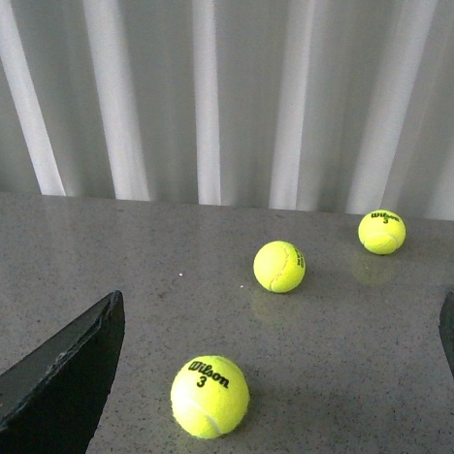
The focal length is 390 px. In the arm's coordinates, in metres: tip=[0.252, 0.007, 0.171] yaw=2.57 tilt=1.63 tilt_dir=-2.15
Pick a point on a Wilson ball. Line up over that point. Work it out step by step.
Wilson ball: at (210, 397)
Going straight down, the gripper lands: below the picture
Gap right in the picture ≈ -0.030 m
Gap up in the picture ≈ 0.138 m
Picture right, in the arm's axes = (cos(yaw), sin(yaw)) = (cos(2.57), sin(2.57)) = (-0.841, 0.541)
Picture up, in the arm's axes = (-sin(yaw), cos(yaw)) = (-0.541, -0.841)
Move = gap right × picture right + gap up × picture up = -0.030 × (-0.841, 0.541) + 0.138 × (-0.541, -0.841) = (-0.049, -0.132) m
New position = tip + move = (0.252, 0.007) + (-0.049, -0.132) = (0.203, -0.125) m
Distance to move = √((-0.049)² + (-0.132)²) = 0.141 m
Lined up before moving (within 0.02 m)? 0.141 ≥ 0.02, so no
